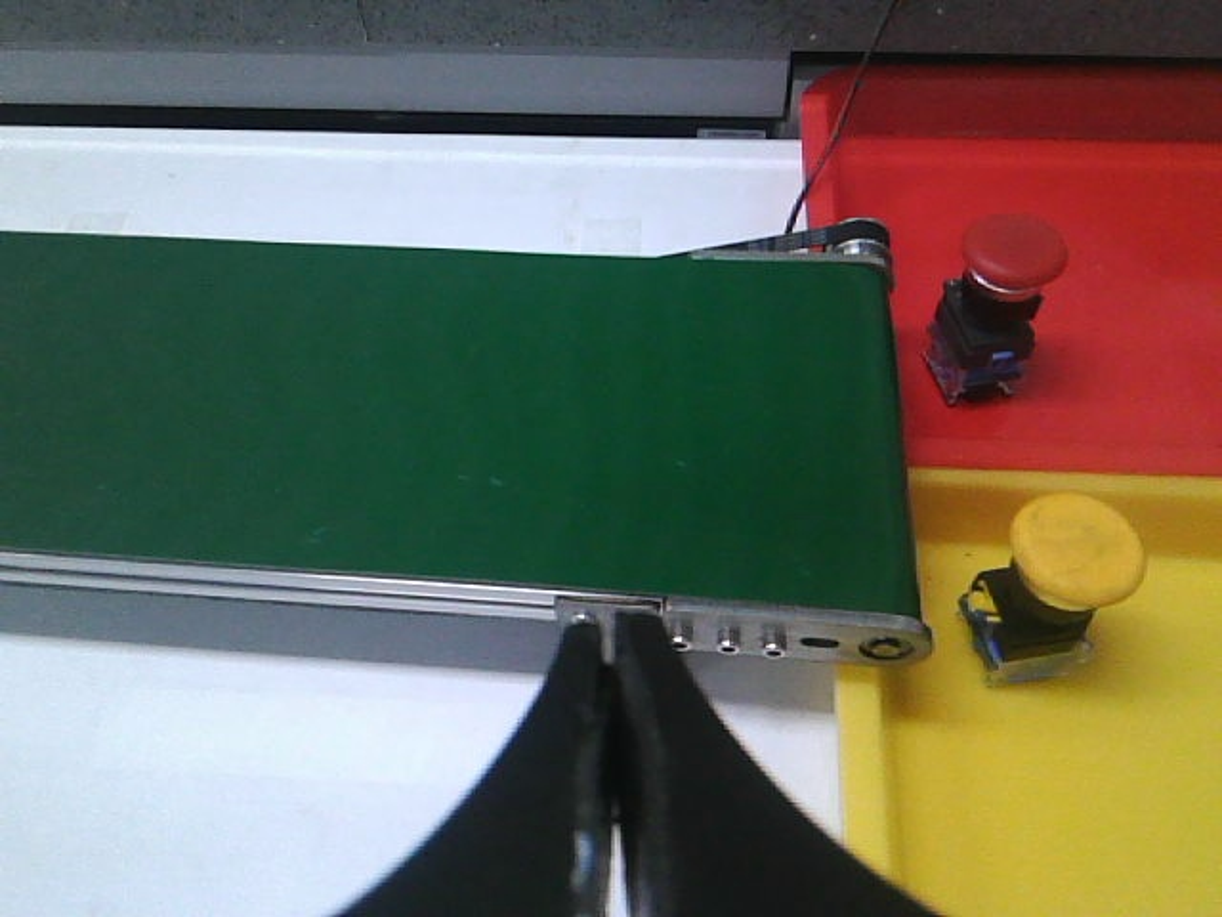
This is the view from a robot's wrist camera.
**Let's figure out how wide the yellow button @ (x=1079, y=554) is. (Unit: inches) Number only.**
1.4

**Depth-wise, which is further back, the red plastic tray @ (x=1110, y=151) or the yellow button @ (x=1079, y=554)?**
red plastic tray

